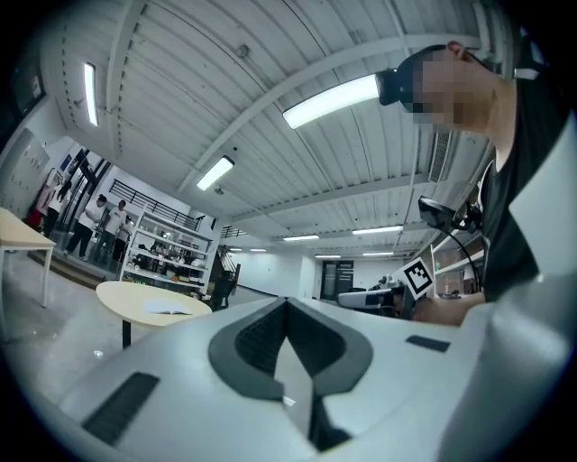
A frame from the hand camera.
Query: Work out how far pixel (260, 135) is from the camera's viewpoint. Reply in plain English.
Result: I'd estimate 5.4ft.
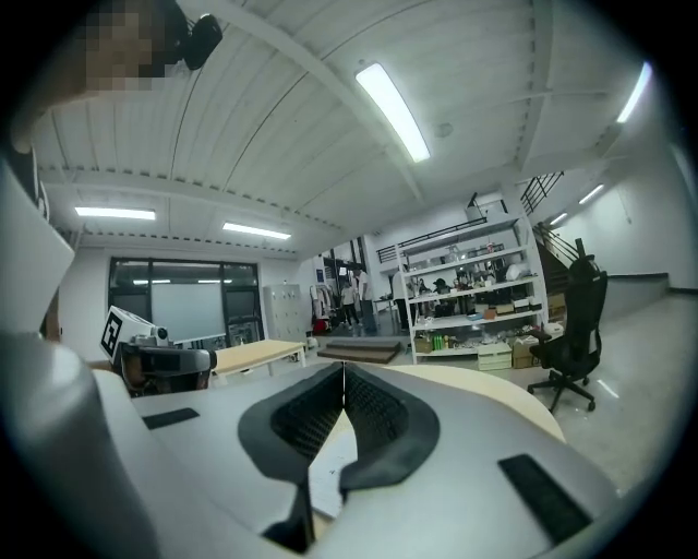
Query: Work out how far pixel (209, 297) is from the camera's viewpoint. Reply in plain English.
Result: I'd estimate 11.0ft.
